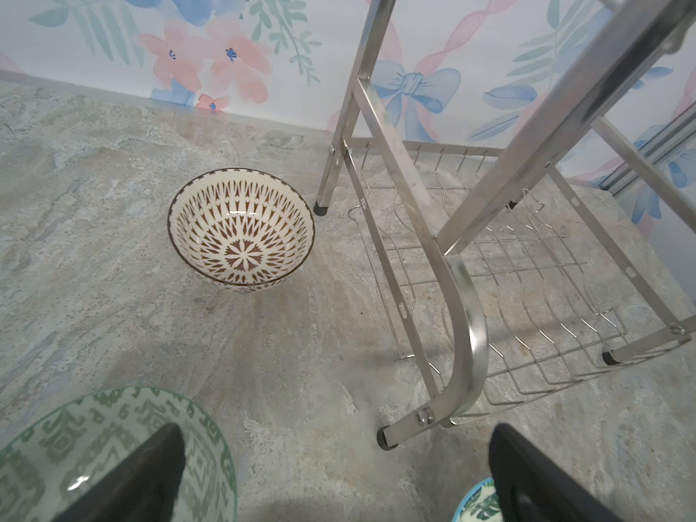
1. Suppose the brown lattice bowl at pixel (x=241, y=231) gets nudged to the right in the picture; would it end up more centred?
yes
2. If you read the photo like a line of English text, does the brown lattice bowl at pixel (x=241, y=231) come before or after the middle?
before
